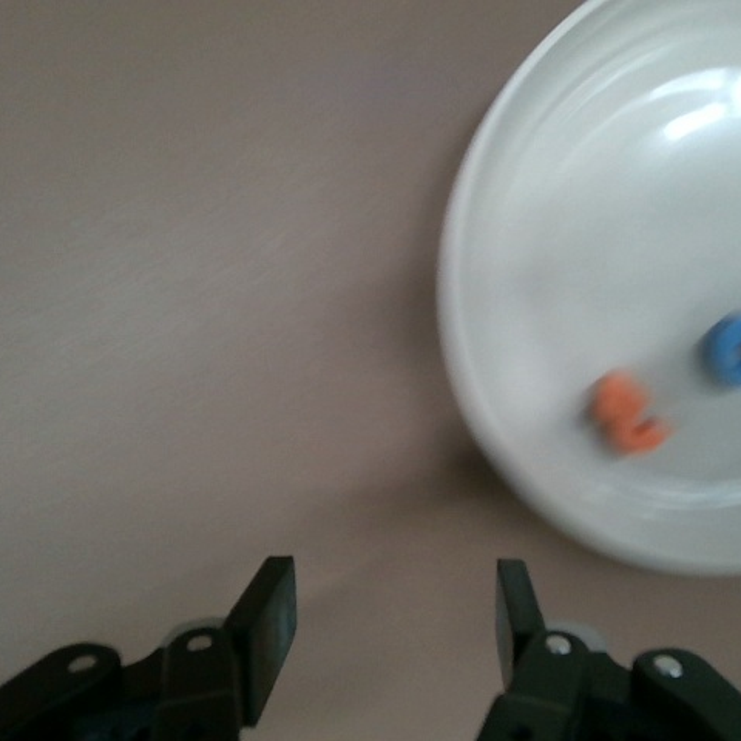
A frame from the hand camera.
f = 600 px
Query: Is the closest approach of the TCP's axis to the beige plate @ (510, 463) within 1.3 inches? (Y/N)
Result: N
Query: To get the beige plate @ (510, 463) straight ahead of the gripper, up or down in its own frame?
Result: up
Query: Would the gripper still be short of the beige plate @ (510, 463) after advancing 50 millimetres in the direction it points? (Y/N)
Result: N
